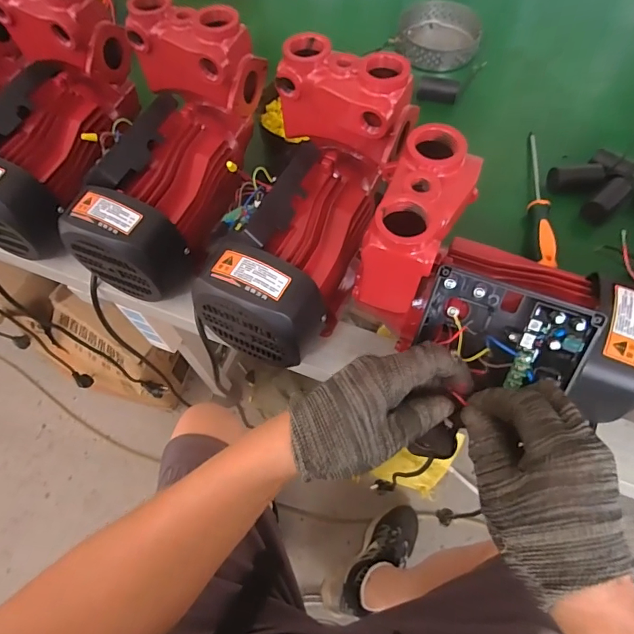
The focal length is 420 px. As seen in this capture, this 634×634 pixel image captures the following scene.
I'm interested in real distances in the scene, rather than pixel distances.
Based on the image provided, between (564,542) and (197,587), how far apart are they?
250 millimetres

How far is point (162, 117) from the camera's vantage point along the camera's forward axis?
17.19 inches

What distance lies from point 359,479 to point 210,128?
0.891 metres

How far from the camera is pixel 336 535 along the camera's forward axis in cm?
104.2

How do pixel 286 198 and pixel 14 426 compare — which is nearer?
pixel 286 198

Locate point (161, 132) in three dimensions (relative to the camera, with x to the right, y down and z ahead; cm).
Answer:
(-16.0, -19.0, 43.5)

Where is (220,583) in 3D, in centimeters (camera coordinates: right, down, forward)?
(-11.5, 31.5, 50.0)

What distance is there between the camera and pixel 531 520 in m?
0.254

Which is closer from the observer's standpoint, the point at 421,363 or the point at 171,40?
the point at 421,363

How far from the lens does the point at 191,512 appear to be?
290 millimetres

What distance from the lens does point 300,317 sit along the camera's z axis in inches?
14.33

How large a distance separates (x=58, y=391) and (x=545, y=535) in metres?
1.298

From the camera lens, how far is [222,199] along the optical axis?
1.551 feet

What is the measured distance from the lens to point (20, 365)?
1.233 m

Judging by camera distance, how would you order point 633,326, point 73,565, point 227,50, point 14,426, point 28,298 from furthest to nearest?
point 14,426, point 28,298, point 227,50, point 633,326, point 73,565

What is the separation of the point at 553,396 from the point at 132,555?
303 mm

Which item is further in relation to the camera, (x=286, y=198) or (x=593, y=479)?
(x=286, y=198)

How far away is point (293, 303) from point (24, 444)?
1182mm

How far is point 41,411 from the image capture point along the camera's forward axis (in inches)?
46.84

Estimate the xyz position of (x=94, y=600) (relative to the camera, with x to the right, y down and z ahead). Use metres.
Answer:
(-0.141, 0.180, 0.268)

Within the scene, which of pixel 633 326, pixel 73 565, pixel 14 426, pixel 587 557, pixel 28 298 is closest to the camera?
pixel 587 557

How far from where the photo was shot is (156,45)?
40.0cm

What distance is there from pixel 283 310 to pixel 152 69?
11.52 inches
